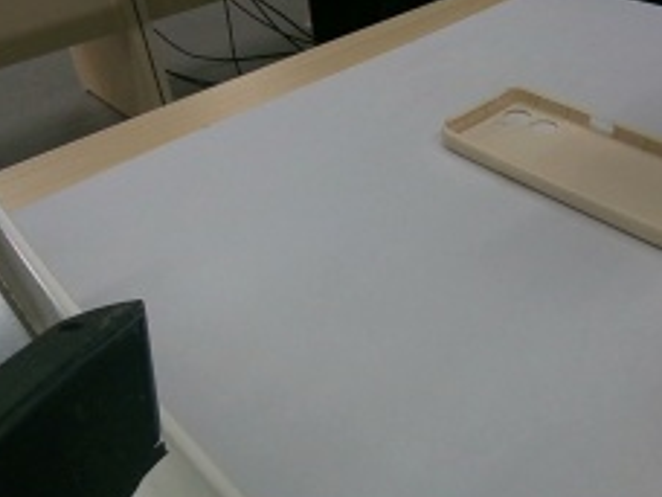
The surface at column 59, row 88 nearer to the lens than the surface at column 338, row 277? True or false? False.
So is the surface at column 74, row 129 further from the camera than 3700 millimetres, would you say? True or false? False.
Looking at this photo, what's the depth of the surface at column 100, row 146 in millimeters? Around 483 millimetres.
So how far away from us is the surface at column 210, row 443 in this picture in millimeters? Around 240 millimetres.
